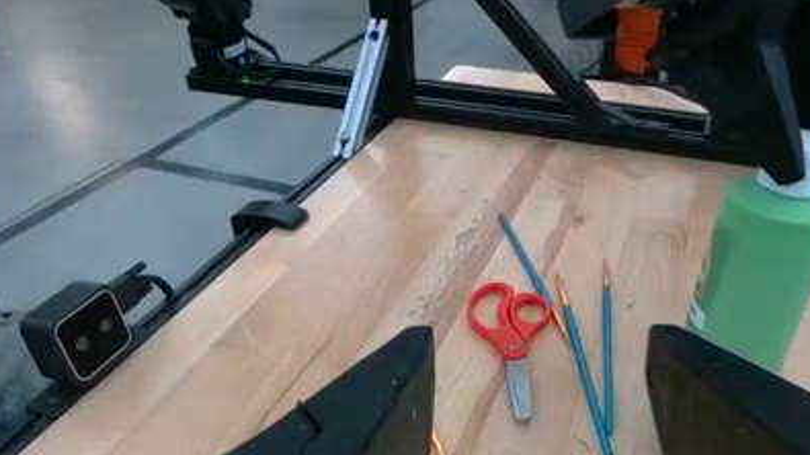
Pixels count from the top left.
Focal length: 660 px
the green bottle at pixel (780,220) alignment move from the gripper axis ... right by 0.116 m; down by 0.034 m
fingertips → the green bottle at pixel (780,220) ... 0.202 m
